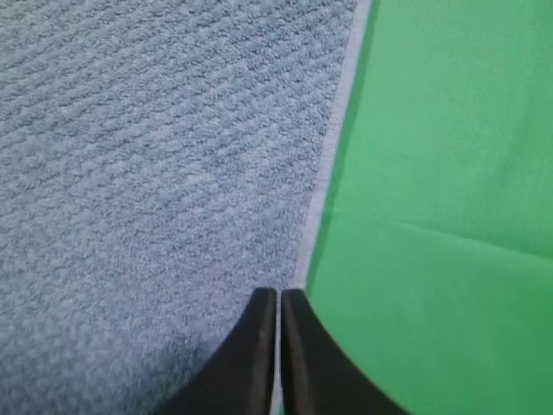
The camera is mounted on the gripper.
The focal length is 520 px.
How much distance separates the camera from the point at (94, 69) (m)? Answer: ~0.197 m
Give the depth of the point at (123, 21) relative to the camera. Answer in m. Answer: ~0.198 m
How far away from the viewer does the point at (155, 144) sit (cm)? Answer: ~19.6 cm
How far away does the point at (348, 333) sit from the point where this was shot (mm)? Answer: ~205 mm
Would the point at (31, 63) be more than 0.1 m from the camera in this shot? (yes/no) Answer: yes
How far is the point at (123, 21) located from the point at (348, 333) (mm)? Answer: ~146 mm
